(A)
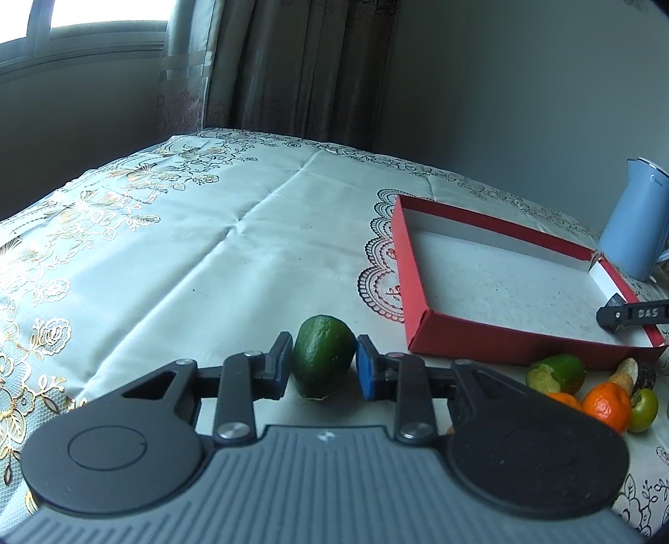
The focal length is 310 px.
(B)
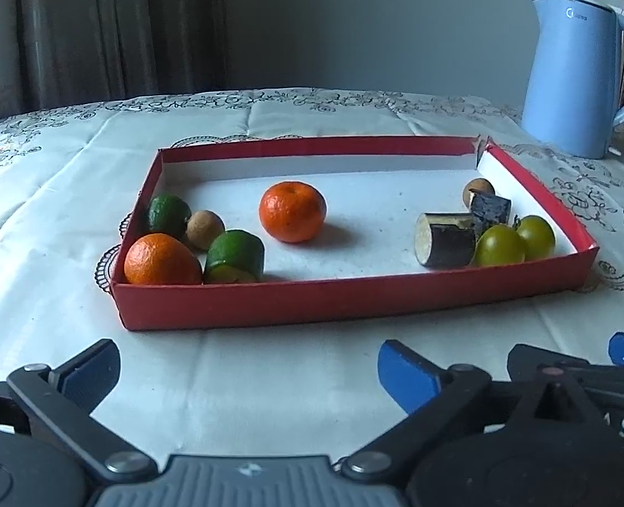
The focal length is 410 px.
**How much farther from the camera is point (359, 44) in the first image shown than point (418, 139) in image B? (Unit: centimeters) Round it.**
59 centimeters

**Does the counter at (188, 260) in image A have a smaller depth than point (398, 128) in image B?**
Yes

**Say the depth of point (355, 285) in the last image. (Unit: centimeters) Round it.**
20 centimeters

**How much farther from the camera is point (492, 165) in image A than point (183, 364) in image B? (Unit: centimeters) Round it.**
86 centimeters

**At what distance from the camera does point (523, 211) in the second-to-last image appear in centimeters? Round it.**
50 centimeters

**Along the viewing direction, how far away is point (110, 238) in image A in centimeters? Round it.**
22 centimeters

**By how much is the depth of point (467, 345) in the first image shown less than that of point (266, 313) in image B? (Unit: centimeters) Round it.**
4 centimeters

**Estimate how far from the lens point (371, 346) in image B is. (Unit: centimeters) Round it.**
21 centimeters

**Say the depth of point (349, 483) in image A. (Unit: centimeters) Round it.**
5 centimeters

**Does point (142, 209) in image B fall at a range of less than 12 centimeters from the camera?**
No

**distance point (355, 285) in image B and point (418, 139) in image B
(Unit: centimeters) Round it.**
22 centimeters

